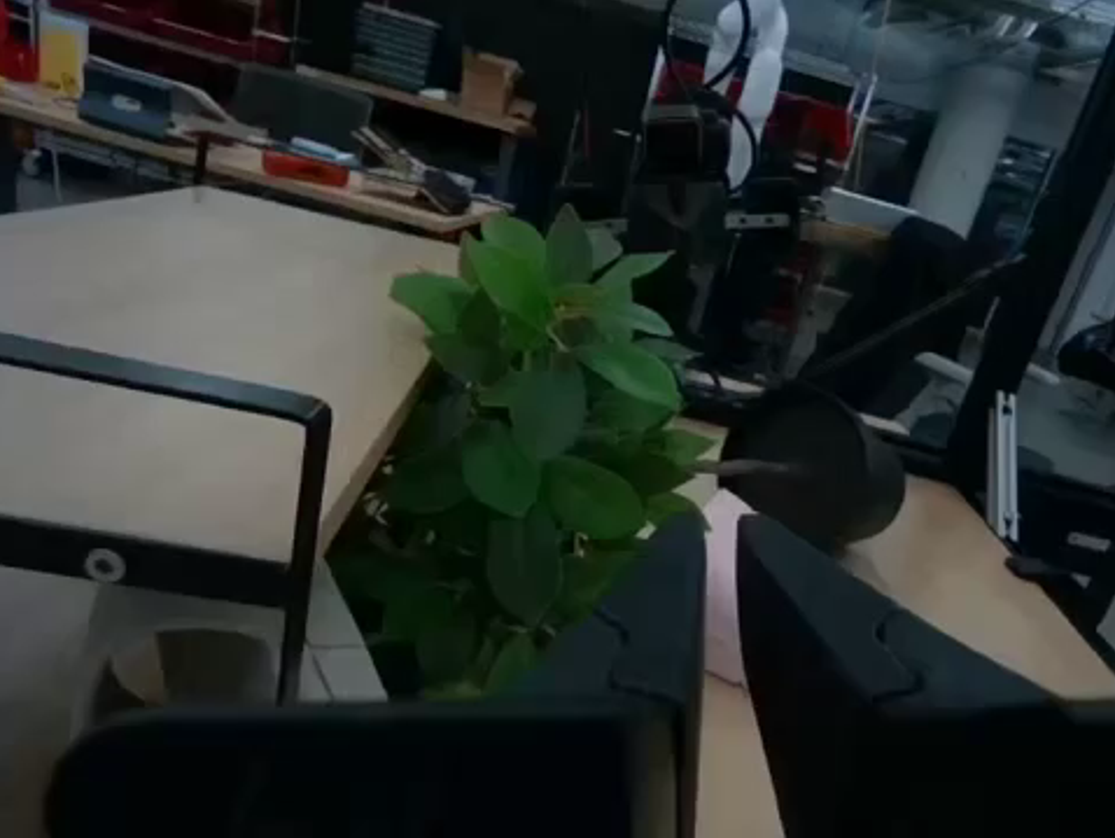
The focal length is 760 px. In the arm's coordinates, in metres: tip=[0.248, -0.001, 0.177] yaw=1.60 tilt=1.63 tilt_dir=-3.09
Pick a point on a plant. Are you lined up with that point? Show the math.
Plant: pixel (542, 461)
Going straight down, the gripper lands at: (636, 805)
Offset right in the picture ≈ -0.037 m
Offset up in the picture ≈ 0.155 m
Picture right, in the arm's axes = (cos(yaw), sin(yaw)) = (cos(1.60), sin(1.60)) = (-0.029, 1.000)
Picture up, in the arm's axes = (-sin(yaw), cos(yaw)) = (-1.000, -0.029)
Move = offset right × picture right + offset up × picture up = -0.037 × (-0.029, 1.000) + 0.155 × (-1.000, -0.029) = (-0.154, -0.041) m
Target = tip + move = (0.248, -0.001) + (-0.154, -0.041) = (0.094, -0.042) m
Distance to move = √((-0.154)² + (-0.041)²) = 0.159 m
Lined up (within 0.02 m)? 0.159 ≥ 0.02, so no
